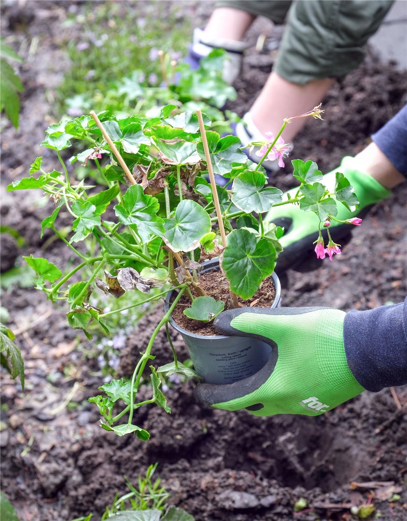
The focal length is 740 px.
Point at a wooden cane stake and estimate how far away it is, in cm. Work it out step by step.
Position in the image: (113, 148)
Edge pixels: (90, 110), (134, 184)
Apparent span = √((134 - 90)² + (184 - 110)²) = 86 px
True span ≈ 8.5 cm
Distance = focal length × true span / apparent span = 740 × 8.5 / 86 = 73.1 cm
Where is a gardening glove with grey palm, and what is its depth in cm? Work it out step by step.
Position in the image: (289, 362)
Edge pixels: (195, 388), (344, 353)
Apparent span = √((344 - 195)² + (388 - 353)²) = 153 px
True span ≈ 16.9 cm
Distance = focal length × true span / apparent span = 740 × 16.9 / 153 = 81.7 cm
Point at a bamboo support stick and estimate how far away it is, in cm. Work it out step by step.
Position in the image: (213, 189)
Edge pixels: (198, 109), (235, 306)
Apparent span = √((235 - 198)² + (306 - 109)²) = 200 px
True span ≈ 20.2 cm
Distance = focal length × true span / apparent span = 740 × 20.2 / 200 = 74.7 cm
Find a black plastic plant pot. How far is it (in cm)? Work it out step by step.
Position in the image: (224, 348)
Edge pixels: (171, 292), (249, 375)
Apparent span = √((249 - 171)² + (375 - 292)²) = 114 px
True span ≈ 13.0 cm
Distance = focal length × true span / apparent span = 740 × 13.0 / 114 = 84.4 cm
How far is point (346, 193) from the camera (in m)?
0.738
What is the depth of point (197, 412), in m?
1.024
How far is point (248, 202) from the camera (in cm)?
73.9
